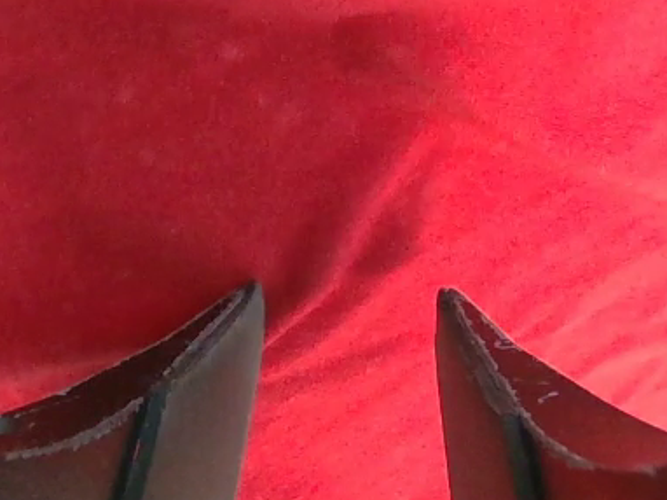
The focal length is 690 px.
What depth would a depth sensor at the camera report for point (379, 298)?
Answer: 16.6 cm
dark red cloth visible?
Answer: Yes
